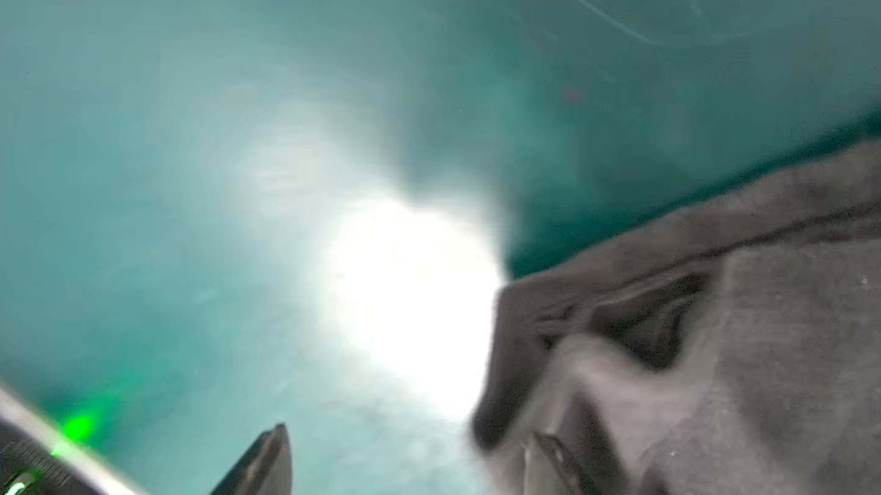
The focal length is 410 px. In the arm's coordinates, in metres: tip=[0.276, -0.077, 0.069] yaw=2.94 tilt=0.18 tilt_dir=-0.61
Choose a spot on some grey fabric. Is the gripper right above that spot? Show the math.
Grey fabric: at (757, 360)
Spot straight below the gripper: (442, 305)
Error right in the image ≈ 0.103 m
Error up in the image ≈ -0.005 m
Image right, in the arm's axes = (cos(yaw), sin(yaw)) = (cos(2.94), sin(2.94)) = (-0.980, 0.200)
Image up, in the arm's axes = (-sin(yaw), cos(yaw)) = (-0.200, -0.980)
Move = error right × image right + error up × image up = 0.103 × (-0.980, 0.200) + (-0.005) × (-0.200, -0.980) = (-0.100, 0.026) m
Goal = tip + move = (0.276, -0.077) + (-0.100, 0.026) = (0.176, -0.051) m
Distance to move = √((-0.100)² + 0.026²) = 0.103 m
Lined up (within 0.02 m)? 0.103 ≥ 0.02, so no
